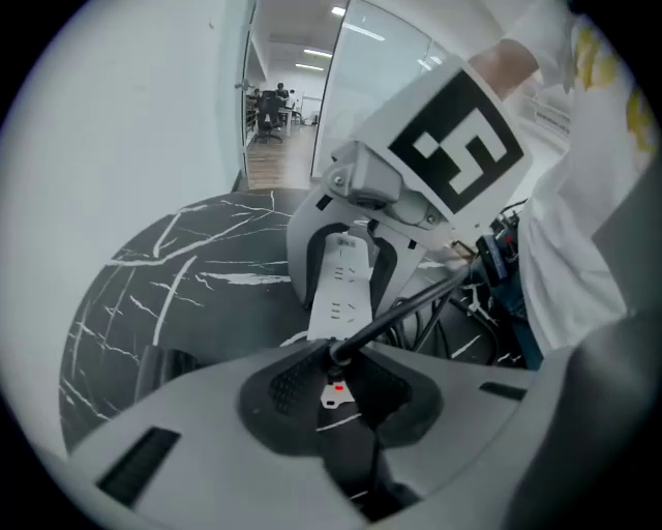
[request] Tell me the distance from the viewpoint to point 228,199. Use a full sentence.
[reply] From the viewpoint of this photo, point 228,199 is 24.6 cm away.
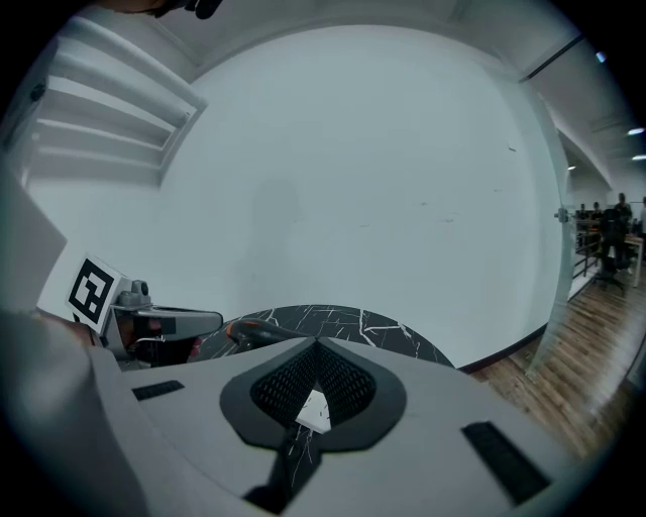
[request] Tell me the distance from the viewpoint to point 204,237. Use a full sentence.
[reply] From the viewpoint of this photo, point 204,237 is 68.7 cm away.
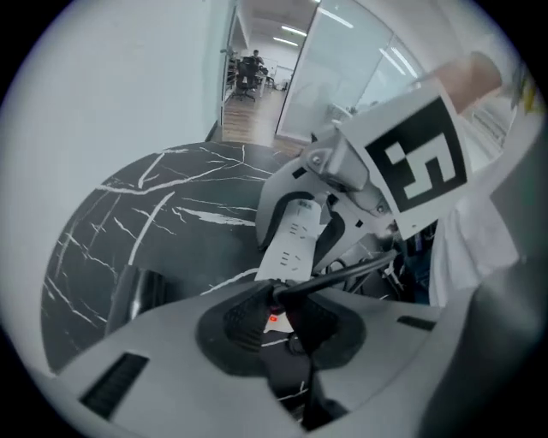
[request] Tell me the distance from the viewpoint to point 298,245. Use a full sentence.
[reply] From the viewpoint of this photo, point 298,245 is 14.9 cm away.
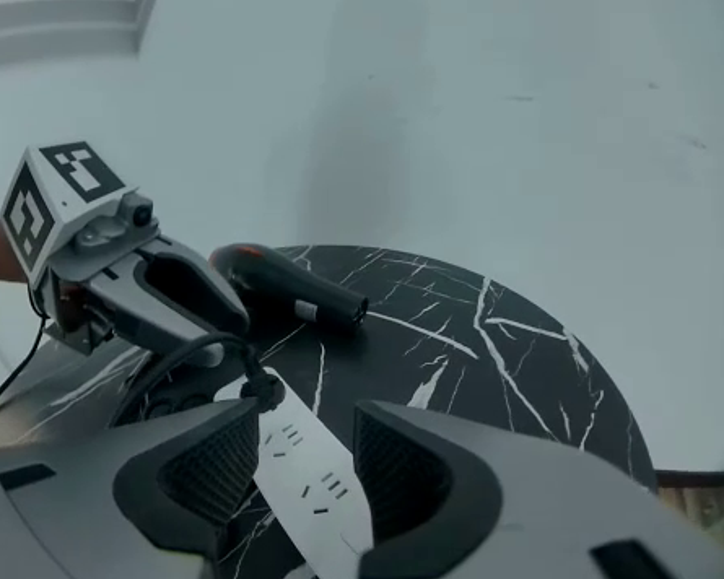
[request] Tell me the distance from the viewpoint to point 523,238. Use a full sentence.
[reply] From the viewpoint of this photo, point 523,238 is 44.8 cm away.
